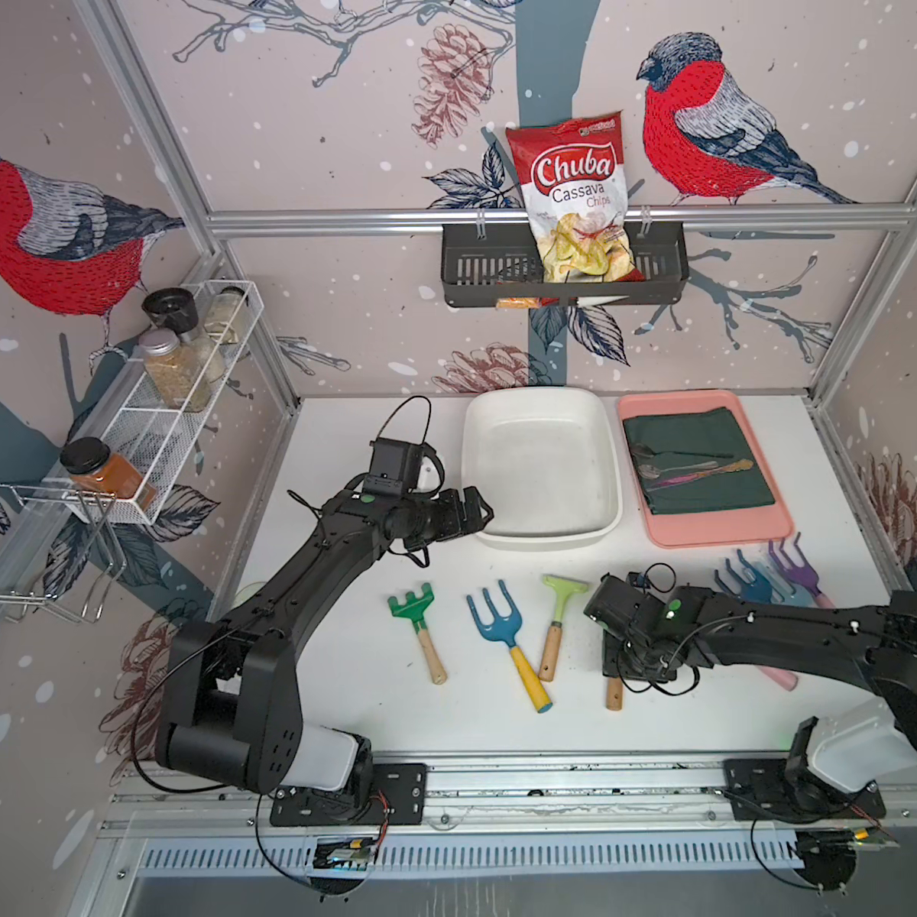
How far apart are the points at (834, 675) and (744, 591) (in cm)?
45.2
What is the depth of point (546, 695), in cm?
82.4
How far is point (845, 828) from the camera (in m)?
0.730
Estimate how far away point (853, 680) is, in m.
0.477
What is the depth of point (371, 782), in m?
0.694
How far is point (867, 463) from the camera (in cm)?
111.3
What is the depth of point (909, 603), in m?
0.472
